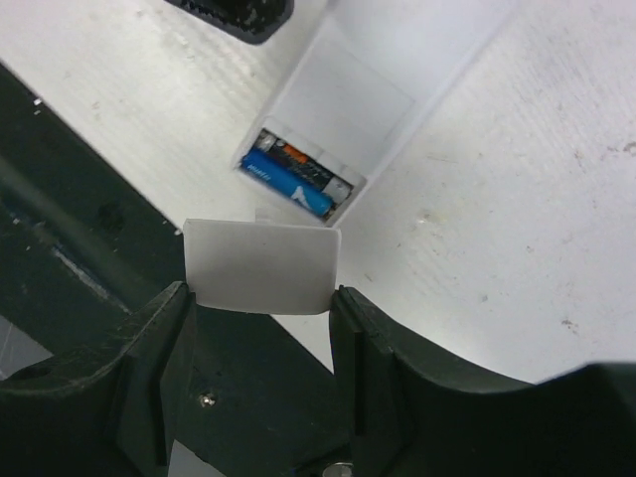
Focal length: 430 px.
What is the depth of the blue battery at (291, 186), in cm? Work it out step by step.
Actual size ~ 4.2 cm
Edges: (245, 155), (327, 211)
Size in the image = sqrt((327 - 245)**2 + (211 - 155)**2) = 99 px
Distance from the camera = focal length * actual size / size in the image = 430 * 4.2 / 99 = 18.2 cm
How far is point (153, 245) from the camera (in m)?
0.23
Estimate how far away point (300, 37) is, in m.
0.17
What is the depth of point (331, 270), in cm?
13.6
